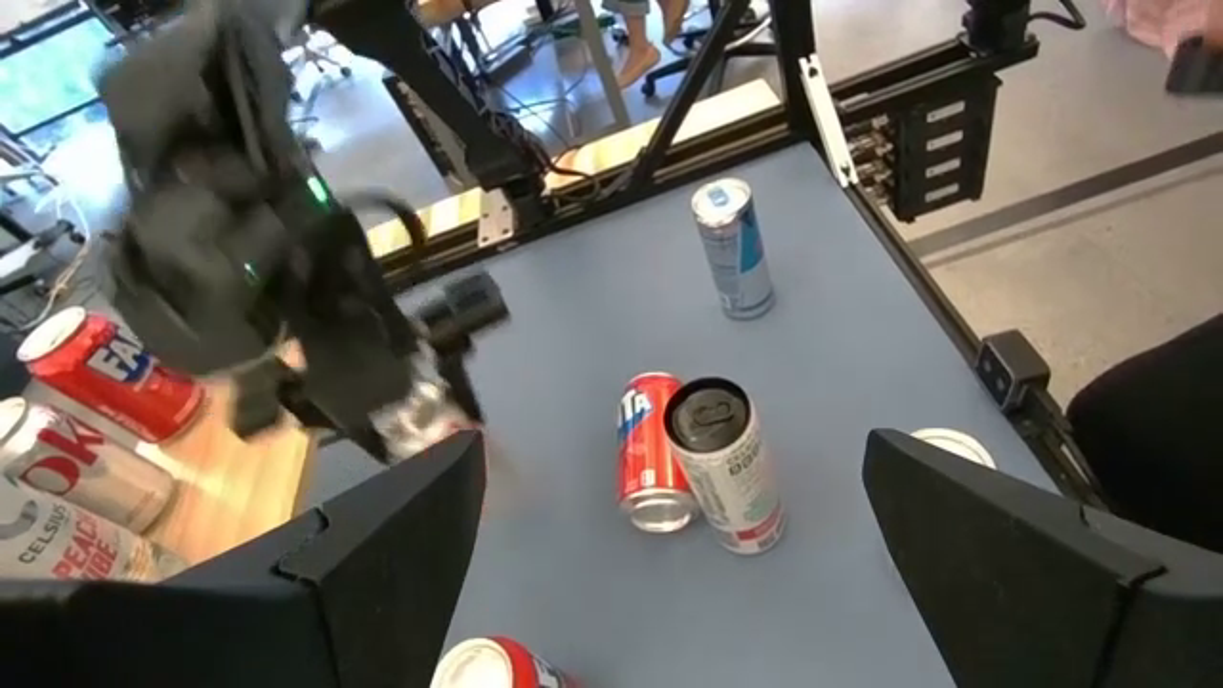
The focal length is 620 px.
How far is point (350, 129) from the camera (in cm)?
337.9
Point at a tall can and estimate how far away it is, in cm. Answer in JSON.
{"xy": [656, 497], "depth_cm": 45.2}
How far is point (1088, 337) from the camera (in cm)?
146.2
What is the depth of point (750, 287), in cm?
59.3
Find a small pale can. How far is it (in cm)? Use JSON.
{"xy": [62, 457], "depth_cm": 41.3}
